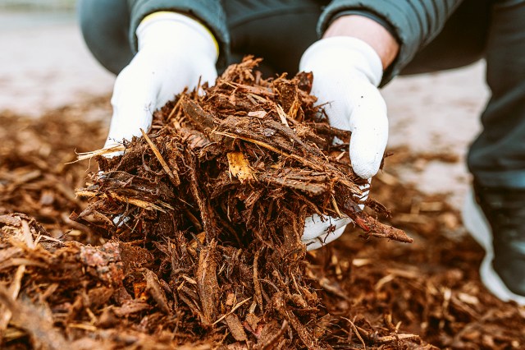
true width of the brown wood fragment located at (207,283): 0.017m.
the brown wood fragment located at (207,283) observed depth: 0.517m.
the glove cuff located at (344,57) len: 0.080m.
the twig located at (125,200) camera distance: 0.546m.
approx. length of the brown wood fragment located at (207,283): 0.059m.
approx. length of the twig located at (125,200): 0.082m.
